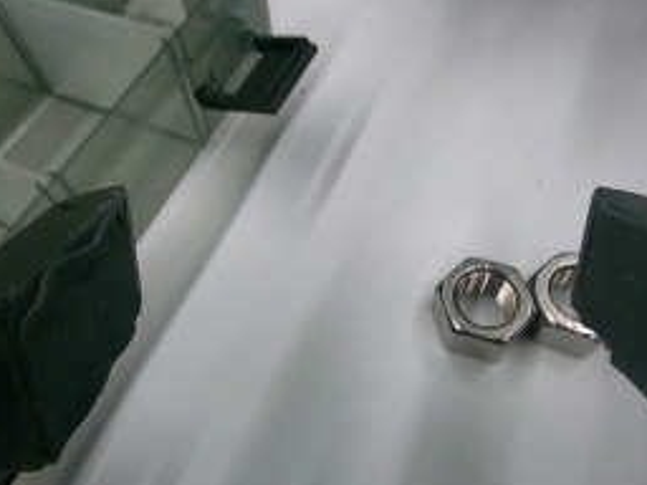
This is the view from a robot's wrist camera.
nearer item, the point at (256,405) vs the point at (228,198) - The point at (256,405).
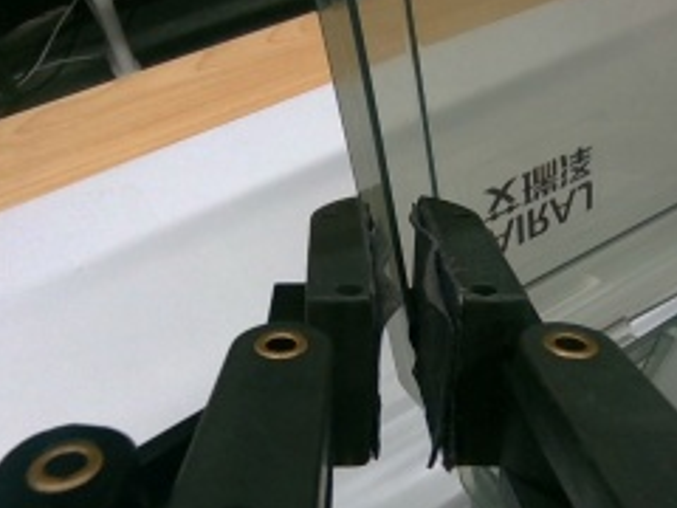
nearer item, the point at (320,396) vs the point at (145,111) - The point at (320,396).
